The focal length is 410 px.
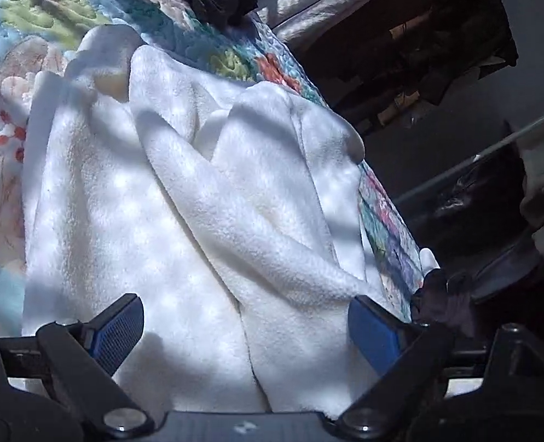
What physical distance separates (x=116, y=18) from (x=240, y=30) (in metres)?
0.316

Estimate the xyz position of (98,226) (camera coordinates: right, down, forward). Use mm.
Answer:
(-82, 3, 182)

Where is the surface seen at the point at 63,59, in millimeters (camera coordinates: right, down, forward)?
(-149, -117, 252)

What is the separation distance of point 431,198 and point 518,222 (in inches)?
13.66

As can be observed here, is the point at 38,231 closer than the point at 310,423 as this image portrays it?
No

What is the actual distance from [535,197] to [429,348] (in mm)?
1215

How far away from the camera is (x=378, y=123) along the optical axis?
111.2 cm

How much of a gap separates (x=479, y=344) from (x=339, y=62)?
1.081 meters

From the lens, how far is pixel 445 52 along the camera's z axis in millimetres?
944

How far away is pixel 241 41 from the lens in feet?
1.936

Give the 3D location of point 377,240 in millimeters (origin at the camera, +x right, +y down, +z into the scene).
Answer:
(187, 35, 709)

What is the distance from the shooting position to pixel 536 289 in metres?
1.392

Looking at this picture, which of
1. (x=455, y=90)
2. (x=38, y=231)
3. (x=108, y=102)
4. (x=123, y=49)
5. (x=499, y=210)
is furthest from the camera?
(x=499, y=210)

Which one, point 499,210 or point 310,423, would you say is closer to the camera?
point 310,423

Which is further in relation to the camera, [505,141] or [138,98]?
[505,141]

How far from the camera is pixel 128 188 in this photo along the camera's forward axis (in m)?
0.206

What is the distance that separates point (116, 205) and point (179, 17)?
1.107ft

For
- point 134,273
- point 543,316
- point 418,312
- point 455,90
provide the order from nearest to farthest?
point 134,273, point 418,312, point 455,90, point 543,316

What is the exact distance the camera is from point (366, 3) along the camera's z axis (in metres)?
0.931

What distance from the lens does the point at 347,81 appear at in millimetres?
1095

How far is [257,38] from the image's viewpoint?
0.659 meters

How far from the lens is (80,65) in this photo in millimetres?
219

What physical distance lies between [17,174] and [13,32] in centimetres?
11.4
